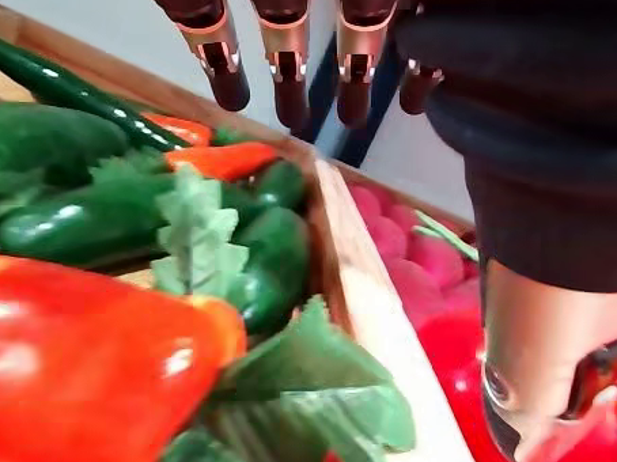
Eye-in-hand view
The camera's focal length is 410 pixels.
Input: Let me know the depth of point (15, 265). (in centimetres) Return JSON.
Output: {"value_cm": 8.0}
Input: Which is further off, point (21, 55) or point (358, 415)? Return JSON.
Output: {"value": "point (21, 55)"}
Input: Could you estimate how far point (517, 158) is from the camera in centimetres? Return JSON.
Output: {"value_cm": 5.9}
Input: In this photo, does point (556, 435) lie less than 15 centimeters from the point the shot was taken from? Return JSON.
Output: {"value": true}
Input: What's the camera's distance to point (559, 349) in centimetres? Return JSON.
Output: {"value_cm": 7.7}
